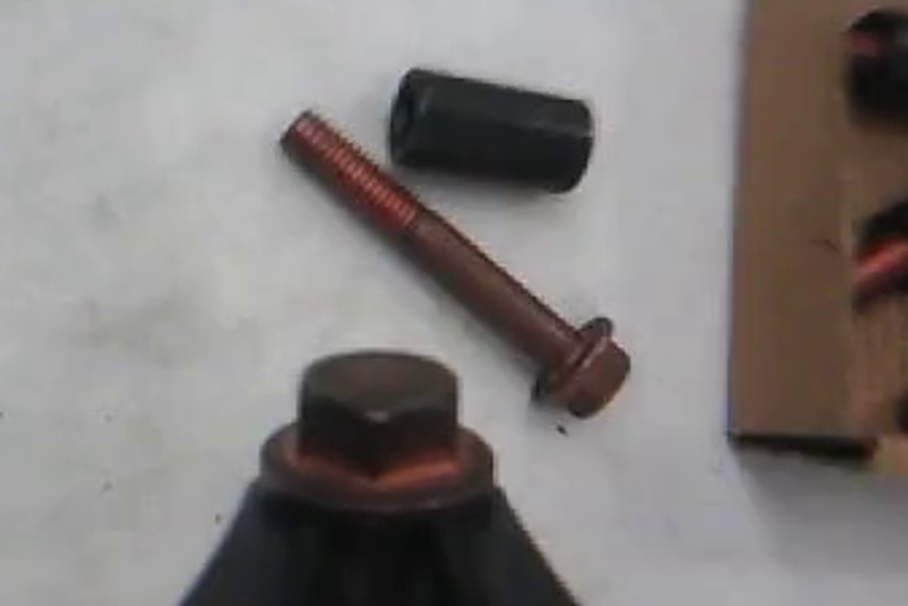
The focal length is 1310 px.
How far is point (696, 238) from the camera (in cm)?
25.6
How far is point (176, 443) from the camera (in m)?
0.220
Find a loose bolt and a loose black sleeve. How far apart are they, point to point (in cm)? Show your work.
Loose bolt: at (445, 262), depth ≈ 23.0 cm
Loose black sleeve: at (491, 127), depth ≈ 22.9 cm
Offset in the image plane ≈ 2.5 cm
Depth offset = 23.0 - 22.9 = 0.1 cm
Total distance = √(offset in the image plane² + depth offset²) = √(2.5² + 0.1²) = 2.5 cm
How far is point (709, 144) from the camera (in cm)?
25.9
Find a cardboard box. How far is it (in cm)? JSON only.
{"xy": [804, 165], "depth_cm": 23.8}
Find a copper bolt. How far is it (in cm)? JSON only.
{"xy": [381, 410], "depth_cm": 10.2}
